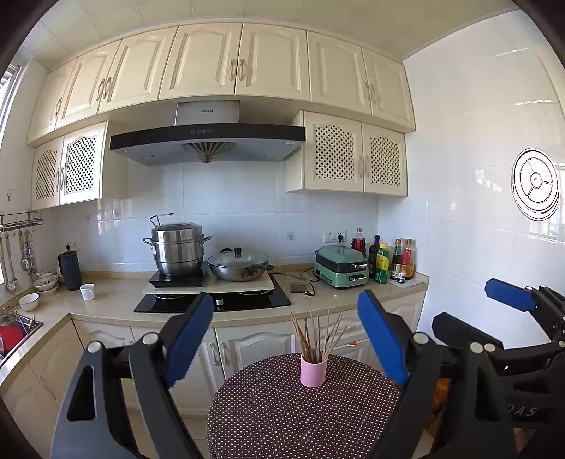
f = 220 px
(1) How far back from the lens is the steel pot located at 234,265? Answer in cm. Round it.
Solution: 100 centimeters.
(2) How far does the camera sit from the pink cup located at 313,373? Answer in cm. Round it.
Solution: 55 centimeters.
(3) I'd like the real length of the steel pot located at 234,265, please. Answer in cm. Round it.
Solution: 31 centimeters.
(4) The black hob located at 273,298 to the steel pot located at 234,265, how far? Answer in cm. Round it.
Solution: 25 centimeters.
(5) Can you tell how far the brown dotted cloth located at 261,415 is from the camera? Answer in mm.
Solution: 449 millimeters.
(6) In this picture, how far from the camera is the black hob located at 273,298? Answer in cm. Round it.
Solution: 104 centimeters.
